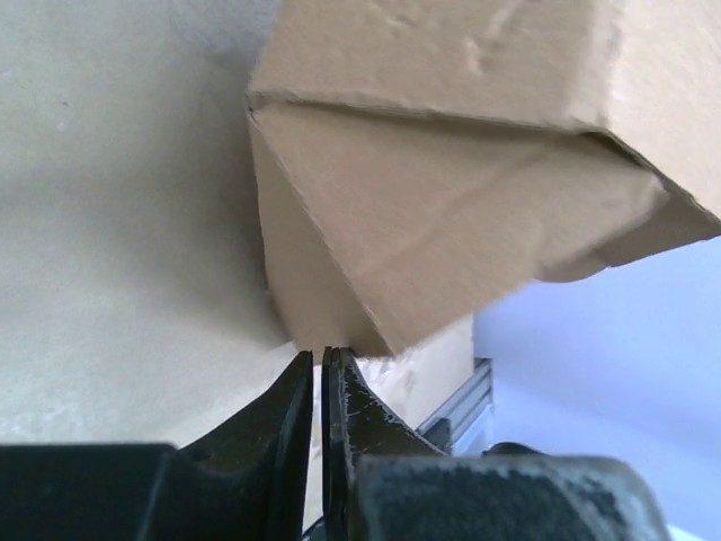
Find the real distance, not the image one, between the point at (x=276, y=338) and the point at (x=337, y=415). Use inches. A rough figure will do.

10 inches

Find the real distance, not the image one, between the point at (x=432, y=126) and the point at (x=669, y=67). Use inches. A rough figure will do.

2 inches

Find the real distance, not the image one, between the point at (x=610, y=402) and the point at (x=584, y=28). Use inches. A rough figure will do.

29 inches

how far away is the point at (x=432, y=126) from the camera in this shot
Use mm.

94 millimetres

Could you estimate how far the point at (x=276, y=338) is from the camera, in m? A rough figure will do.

0.35 metres

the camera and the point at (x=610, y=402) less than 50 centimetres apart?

No

